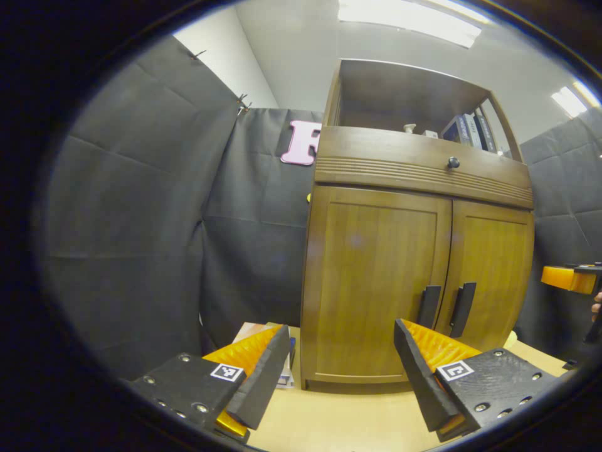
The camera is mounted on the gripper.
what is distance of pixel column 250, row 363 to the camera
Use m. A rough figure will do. 0.08 metres
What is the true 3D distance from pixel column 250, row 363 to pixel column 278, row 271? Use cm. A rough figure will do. 56 centimetres
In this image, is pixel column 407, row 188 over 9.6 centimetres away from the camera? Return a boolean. true
